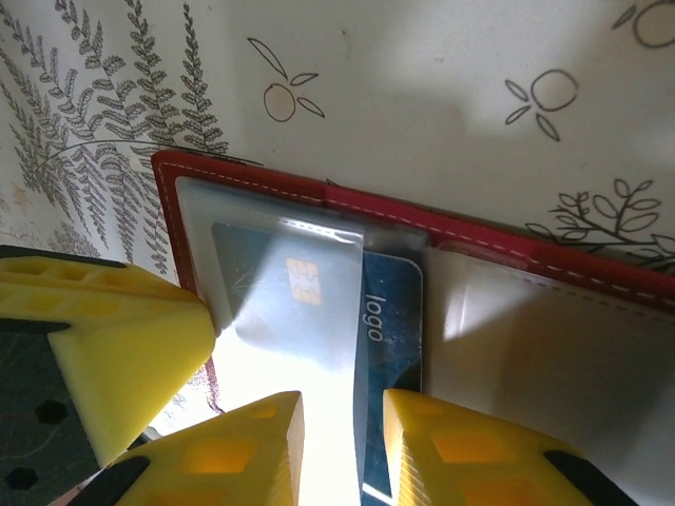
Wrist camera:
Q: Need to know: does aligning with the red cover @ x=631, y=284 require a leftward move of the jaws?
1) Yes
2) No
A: 2)
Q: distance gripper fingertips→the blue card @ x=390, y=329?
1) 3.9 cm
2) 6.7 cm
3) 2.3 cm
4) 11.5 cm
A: 3)
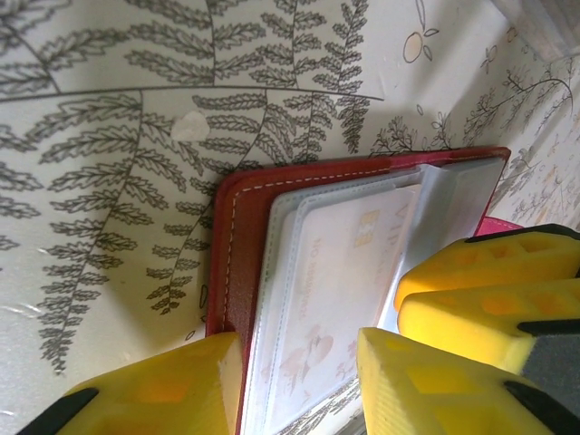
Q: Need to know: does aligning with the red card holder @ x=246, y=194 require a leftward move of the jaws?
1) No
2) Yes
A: 2)
